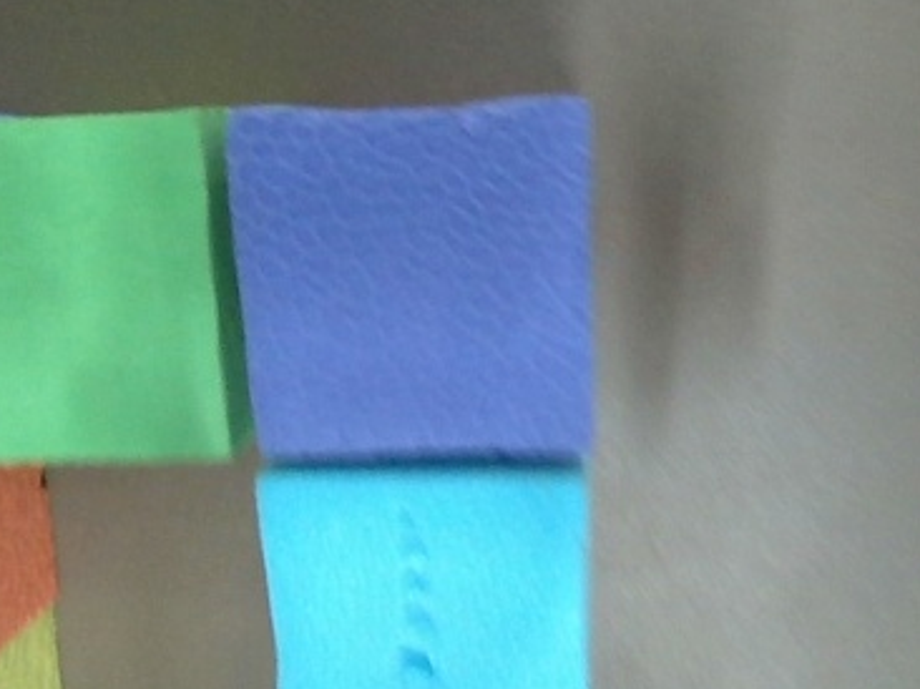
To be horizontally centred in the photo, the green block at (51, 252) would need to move right.
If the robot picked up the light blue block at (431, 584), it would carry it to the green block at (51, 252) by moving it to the left in the frame.
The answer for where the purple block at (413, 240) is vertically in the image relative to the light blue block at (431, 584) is up.
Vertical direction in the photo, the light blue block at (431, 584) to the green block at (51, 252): up.
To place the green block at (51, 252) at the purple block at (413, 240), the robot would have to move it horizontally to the right in the image.
